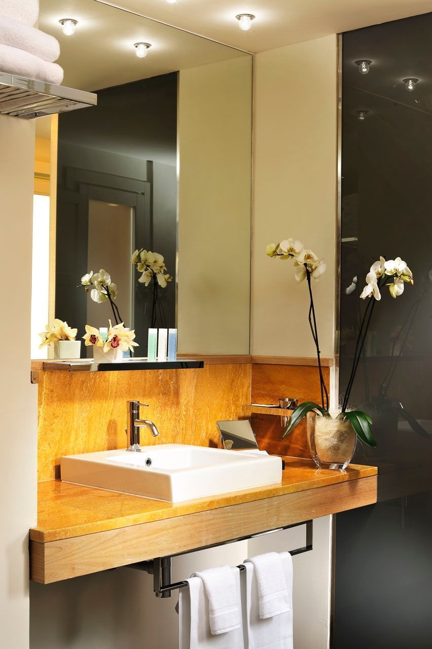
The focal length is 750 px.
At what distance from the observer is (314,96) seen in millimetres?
2771

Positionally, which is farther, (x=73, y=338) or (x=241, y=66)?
(x=241, y=66)

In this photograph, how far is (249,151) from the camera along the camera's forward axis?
296 centimetres

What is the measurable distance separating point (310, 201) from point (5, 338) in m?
1.49

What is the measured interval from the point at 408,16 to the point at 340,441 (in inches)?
57.1

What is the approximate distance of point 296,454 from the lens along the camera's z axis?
2809 mm

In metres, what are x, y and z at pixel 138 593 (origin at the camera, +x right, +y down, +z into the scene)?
(-0.26, 0.91, 2.54)

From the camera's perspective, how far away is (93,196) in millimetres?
2400

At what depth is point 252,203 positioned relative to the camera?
2.97 m

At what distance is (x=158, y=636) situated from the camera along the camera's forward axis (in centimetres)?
261

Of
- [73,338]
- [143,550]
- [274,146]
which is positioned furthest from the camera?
[274,146]

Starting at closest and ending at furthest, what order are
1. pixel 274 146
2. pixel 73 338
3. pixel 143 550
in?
pixel 143 550, pixel 73 338, pixel 274 146

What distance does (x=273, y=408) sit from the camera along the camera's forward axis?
2.77 meters

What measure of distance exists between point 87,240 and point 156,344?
43 centimetres

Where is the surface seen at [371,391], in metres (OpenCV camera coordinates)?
(0.55, 0.23, 2.63)

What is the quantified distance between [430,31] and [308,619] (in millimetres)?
2087

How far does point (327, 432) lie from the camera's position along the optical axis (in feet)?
8.21

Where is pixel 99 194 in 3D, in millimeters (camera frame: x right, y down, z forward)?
(-375, -418, 2418)

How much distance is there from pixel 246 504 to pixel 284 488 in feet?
0.52

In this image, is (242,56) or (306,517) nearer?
(306,517)

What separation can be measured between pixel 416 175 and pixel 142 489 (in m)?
1.38

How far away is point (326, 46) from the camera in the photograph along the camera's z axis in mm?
2740
